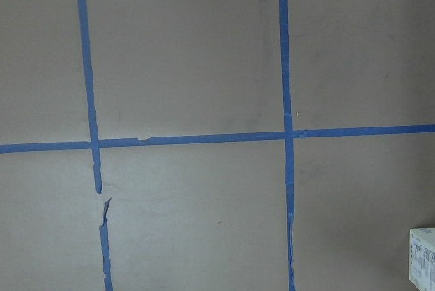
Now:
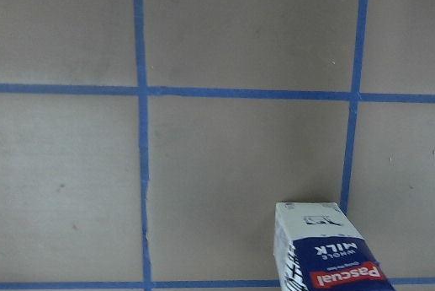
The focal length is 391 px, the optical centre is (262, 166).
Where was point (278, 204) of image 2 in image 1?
[412, 230]
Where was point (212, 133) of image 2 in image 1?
[349, 168]
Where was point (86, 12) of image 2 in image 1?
[243, 73]
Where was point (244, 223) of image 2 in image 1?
[380, 249]
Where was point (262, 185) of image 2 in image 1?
[395, 212]
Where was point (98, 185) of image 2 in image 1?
[249, 220]
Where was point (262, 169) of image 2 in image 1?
[395, 198]
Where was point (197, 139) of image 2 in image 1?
[336, 174]
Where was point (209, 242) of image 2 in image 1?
[348, 269]
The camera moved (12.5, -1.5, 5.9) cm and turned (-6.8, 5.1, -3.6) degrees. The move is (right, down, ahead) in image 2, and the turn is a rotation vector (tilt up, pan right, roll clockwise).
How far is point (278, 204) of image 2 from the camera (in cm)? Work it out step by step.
Same point in image 1: (412, 230)
Lens distortion: small
Without the rotation = (412, 230) rotated by (6.8, -5.1, 3.6) degrees = (369, 190)
Parallax in x = 369 - 278 = 91 px
Pixels from centre = 369 - 262 = 107 px
Depth = (focal length * move right - pixels from centre * move ahead) / parallax = (391 * 12.5 - 107 * 5.9) / 91 = (4887.5 - 631.3) / 91 = 4256.2 / 91 = 46.8 cm
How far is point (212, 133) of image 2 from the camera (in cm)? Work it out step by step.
Same point in image 1: (349, 168)
Lens distortion: small
Without the rotation = (349, 168) rotated by (6.8, -5.1, 3.6) degrees = (315, 126)
Parallax in x = 315 - 212 = 103 px
Pixels from centre = 315 - 262 = 53 px
Depth = (focal length * move right - pixels from centre * move ahead) / parallax = (391 * 12.5 - 53 * 5.9) / 103 = (4887.5 - 312.7) / 103 = 4574.8 / 103 = 44.4 cm
